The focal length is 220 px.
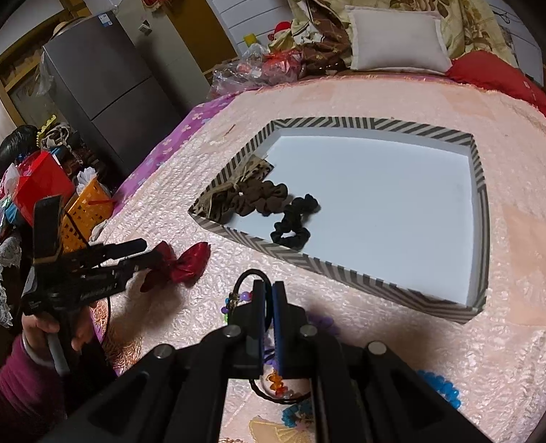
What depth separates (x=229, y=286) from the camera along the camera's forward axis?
0.224 meters

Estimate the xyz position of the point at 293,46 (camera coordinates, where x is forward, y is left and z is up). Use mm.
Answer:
(769, -100, 794)

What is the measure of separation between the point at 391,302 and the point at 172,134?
0.835 m

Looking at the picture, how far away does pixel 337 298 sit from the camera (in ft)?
0.572

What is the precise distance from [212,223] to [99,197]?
49.9 centimetres

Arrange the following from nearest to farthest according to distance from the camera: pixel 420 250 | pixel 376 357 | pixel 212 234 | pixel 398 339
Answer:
pixel 376 357 < pixel 398 339 < pixel 420 250 < pixel 212 234

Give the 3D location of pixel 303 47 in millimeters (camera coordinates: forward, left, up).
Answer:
(712, -136, 735)

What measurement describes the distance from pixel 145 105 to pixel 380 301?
1.564m

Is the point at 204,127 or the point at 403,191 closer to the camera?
the point at 403,191

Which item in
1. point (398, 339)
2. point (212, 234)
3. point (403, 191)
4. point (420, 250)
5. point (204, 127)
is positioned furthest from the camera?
point (204, 127)

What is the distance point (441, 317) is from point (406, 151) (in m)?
0.213

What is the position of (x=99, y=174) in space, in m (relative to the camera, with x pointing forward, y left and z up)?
(0.987, 1.016, 0.289)

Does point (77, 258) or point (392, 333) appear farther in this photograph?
point (77, 258)

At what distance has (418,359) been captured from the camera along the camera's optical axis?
0.114 m

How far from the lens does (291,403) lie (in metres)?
0.121

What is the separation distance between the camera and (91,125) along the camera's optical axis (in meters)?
0.861

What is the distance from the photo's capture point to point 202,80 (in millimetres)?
1302

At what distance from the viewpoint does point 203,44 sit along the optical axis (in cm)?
102.6

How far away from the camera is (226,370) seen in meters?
0.058

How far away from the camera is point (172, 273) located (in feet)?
0.786

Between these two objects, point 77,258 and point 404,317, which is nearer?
point 404,317

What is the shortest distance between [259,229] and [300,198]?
61 mm

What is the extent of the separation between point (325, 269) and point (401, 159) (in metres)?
0.185
